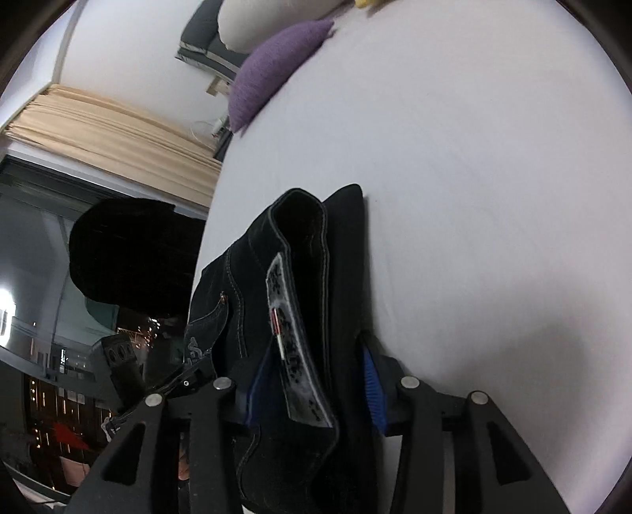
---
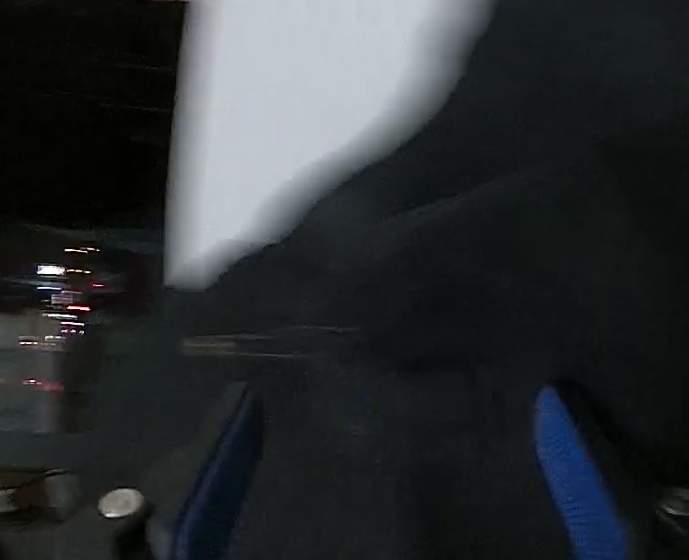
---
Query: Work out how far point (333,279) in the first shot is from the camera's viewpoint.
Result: 12.8 cm
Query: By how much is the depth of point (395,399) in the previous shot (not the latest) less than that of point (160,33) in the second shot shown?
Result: 101.2 cm
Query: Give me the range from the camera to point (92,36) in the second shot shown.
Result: 100.6 cm
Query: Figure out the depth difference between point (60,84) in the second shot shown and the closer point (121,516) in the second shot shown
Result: 87.6 cm
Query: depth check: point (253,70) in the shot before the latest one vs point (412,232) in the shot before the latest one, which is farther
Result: point (253,70) in the shot before the latest one
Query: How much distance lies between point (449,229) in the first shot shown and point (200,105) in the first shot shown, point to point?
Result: 208.5 cm
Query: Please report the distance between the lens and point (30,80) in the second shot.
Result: 93.5 cm
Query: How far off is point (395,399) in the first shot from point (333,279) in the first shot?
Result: 7.1 cm
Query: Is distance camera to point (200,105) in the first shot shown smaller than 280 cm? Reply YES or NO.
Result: YES
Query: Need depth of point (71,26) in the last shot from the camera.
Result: 98.8 cm
